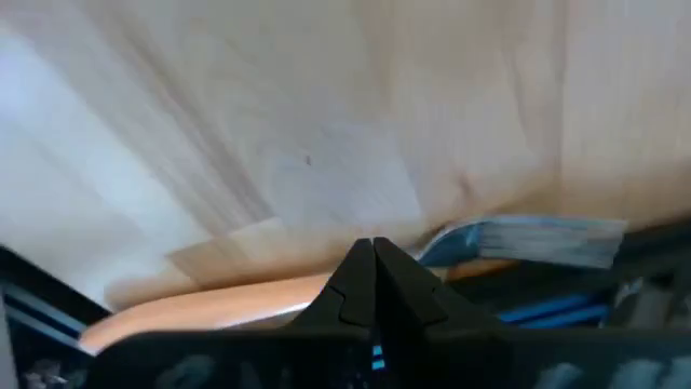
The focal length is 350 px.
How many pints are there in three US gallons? There are 24 US pints in three US gallons.
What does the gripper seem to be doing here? It seems to be reaching for or handling a long tool with an orange-tan handle near a wooden surface.
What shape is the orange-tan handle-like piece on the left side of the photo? Long, slender and gently curved
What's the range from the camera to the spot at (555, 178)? 131 mm.
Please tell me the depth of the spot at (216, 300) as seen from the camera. 143 mm.
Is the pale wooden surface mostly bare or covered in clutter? The pale wooden surface is mostly bare.
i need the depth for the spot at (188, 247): 141 mm.
